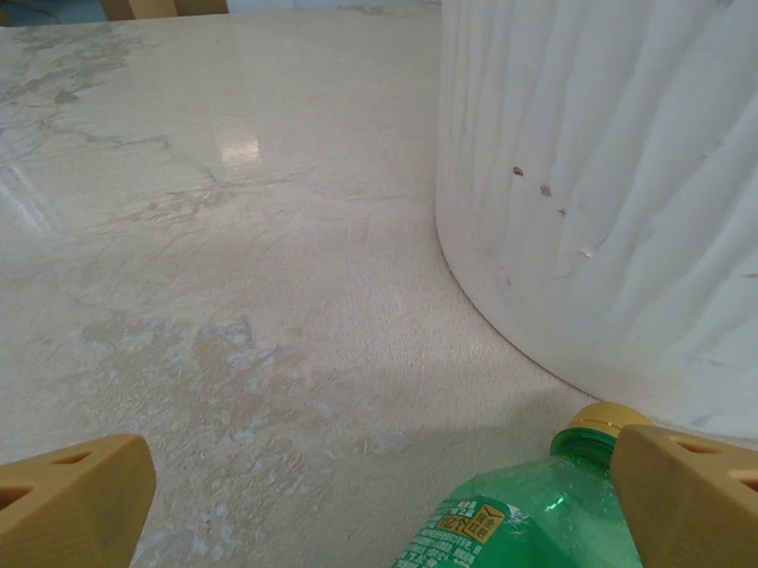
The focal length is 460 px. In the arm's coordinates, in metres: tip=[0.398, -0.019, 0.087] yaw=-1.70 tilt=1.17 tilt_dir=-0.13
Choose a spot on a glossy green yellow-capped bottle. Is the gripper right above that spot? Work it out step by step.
Glossy green yellow-capped bottle: pixel (521, 521)
Where the gripper would land: (379, 532)
Error right in the picture ≈ 0.032 m
Error up in the picture ≈ -0.009 m (measured parallel to the ground, though from here the point appears above the landing spot)
Picture right, in the arm's axes = (cos(yaw), sin(yaw)) = (cos(-1.70), sin(-1.70)) = (-0.129, -0.992)
Picture up, in the arm's axes = (-sin(yaw), cos(yaw)) = (0.992, -0.129)
Move = error right · picture right + error up · picture up = 0.032 · (-0.129, -0.992) + (-0.009) · (0.992, -0.129) = (-0.013, -0.031) m
Goal = tip + move = (0.398, -0.019) + (-0.013, -0.031) = (0.385, -0.050) m
Distance to move = √((-0.013)² + (-0.031)²) = 0.034 m
Lined up (within 0.02 m)? 0.034 ≥ 0.02, so no
